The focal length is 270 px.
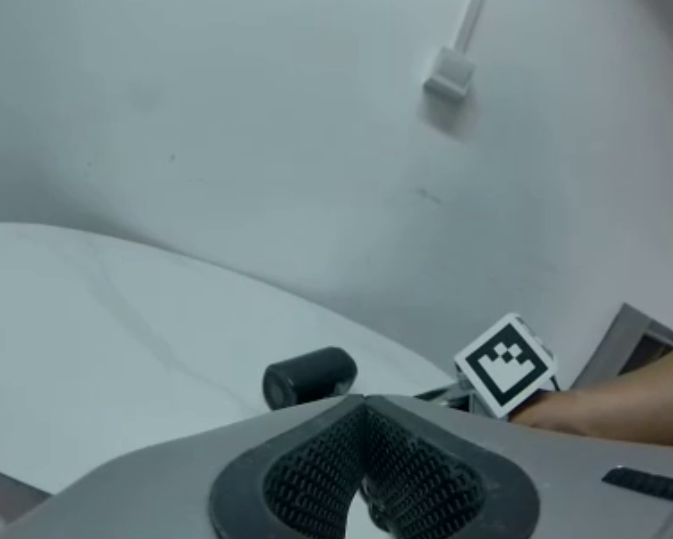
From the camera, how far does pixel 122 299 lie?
405 millimetres

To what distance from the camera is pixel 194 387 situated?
0.32 metres

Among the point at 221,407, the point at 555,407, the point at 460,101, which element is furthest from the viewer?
the point at 460,101

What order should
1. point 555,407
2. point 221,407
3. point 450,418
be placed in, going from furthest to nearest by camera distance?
point 221,407 > point 555,407 > point 450,418

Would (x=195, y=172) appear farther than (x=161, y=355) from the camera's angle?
Yes

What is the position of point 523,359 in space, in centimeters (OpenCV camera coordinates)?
(15.4, 7.6, 19.0)

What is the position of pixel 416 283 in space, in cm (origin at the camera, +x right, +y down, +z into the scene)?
(19.9, 3.6, 65.5)

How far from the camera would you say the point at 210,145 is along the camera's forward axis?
538mm

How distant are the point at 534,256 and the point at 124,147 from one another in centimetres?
109.0

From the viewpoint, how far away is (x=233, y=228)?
0.60 meters

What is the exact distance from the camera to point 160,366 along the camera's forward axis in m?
0.33

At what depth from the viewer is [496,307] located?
68.5 centimetres

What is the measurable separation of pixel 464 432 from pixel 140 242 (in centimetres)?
76.6

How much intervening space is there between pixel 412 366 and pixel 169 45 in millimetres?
892

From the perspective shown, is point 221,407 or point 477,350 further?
point 221,407

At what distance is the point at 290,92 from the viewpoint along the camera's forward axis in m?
0.50

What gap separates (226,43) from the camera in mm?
460

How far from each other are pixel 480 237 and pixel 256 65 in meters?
0.65

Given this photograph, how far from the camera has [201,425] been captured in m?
0.28

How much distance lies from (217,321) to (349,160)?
41.6 centimetres

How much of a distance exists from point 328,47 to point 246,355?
61.6 cm

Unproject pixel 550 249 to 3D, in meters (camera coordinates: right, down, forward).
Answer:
(0.597, -0.053, 0.627)

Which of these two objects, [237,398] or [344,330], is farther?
[344,330]
